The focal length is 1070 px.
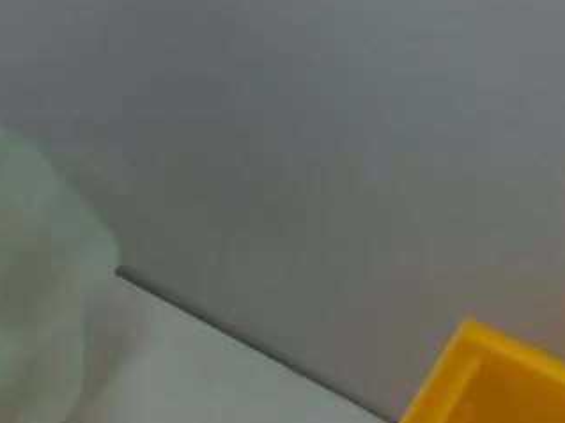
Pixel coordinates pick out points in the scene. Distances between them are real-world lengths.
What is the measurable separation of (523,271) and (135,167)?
0.528 ft

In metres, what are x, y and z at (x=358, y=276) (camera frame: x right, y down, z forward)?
(0.028, 0.024, 0.397)

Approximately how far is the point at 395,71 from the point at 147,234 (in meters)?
0.160

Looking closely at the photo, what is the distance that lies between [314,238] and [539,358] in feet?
0.357

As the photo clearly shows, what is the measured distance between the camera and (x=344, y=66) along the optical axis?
0.340 meters

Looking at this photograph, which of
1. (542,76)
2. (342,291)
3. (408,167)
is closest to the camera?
(542,76)

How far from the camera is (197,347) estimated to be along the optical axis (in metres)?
0.452

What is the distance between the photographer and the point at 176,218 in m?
0.434

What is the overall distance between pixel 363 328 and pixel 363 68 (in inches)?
4.57

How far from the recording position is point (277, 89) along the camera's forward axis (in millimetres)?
360

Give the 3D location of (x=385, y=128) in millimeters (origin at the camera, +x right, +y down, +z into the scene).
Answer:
(34, -27, 350)

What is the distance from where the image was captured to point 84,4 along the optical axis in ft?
1.268

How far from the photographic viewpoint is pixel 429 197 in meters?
0.358

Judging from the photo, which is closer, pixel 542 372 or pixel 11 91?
pixel 542 372

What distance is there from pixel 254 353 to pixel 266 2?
169 mm

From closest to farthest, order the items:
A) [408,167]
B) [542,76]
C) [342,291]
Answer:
[542,76]
[408,167]
[342,291]

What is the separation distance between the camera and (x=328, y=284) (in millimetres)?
405

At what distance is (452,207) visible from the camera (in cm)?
35.5

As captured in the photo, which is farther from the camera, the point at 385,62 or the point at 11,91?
the point at 11,91

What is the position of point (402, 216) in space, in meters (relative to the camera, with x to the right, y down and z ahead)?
(0.042, 0.002, 0.369)

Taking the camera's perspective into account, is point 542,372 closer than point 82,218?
Yes

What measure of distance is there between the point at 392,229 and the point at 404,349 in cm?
5.7

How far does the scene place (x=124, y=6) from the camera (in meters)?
0.375
